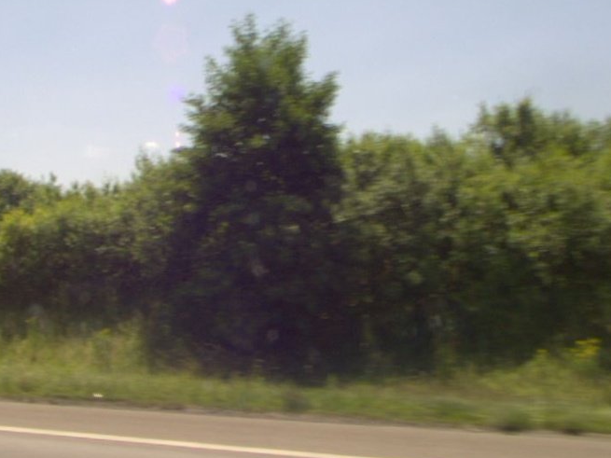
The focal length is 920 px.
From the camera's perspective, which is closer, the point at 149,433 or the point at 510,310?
the point at 149,433

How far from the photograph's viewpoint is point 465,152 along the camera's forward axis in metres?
23.0

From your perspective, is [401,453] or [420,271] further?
[420,271]

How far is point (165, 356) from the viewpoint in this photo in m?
21.3

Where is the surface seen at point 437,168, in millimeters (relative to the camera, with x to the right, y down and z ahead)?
(2913, -1294, 21611)

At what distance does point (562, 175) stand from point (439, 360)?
5.25 m

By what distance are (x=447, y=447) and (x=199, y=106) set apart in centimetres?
1324

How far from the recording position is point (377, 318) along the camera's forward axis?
21886 millimetres

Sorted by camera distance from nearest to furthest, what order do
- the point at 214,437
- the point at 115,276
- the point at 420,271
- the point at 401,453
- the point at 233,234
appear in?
the point at 401,453
the point at 214,437
the point at 420,271
the point at 233,234
the point at 115,276

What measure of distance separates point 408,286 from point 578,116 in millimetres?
7504

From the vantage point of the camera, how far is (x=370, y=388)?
56.6 ft

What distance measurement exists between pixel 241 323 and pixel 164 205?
14.2 feet

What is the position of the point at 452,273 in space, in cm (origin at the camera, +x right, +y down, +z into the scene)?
(372, 116, 2449)

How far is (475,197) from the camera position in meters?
20.2

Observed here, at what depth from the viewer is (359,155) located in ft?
72.2

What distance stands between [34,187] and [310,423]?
1911cm

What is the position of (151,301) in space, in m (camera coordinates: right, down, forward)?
(-4.35, 1.97, 25.43)

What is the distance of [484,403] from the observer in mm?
14039

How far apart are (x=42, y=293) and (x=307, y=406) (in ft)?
49.8

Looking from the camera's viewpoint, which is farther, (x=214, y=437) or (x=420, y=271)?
(x=420, y=271)

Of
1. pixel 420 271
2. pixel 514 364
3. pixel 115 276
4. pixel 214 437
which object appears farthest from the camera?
pixel 115 276

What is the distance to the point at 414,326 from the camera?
2046 cm

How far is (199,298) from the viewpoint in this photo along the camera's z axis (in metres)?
22.3
